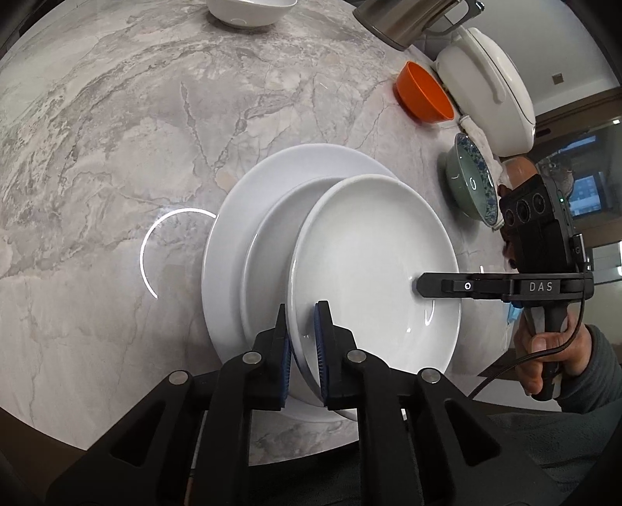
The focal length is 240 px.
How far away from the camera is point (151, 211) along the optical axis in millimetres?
143

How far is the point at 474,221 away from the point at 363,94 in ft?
0.957

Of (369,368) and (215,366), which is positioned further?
(215,366)

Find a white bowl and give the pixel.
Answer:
(248, 12)

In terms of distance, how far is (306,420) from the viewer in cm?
14.5

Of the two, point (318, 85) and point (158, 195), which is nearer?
point (158, 195)

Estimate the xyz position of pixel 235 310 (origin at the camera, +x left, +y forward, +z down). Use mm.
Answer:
(40, 135, 35)

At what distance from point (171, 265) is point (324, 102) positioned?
0.222 m

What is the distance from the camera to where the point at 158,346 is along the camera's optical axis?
133 mm

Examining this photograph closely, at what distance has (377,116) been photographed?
26.7 centimetres

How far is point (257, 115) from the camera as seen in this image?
7.47 inches

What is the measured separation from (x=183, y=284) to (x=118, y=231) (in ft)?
0.204

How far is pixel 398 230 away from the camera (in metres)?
0.169

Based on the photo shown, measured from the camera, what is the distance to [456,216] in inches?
12.65

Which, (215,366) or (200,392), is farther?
(215,366)

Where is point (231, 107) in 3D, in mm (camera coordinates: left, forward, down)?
(64, 179, -127)

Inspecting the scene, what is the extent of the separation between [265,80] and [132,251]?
0.202 metres

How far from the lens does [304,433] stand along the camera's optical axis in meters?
0.169
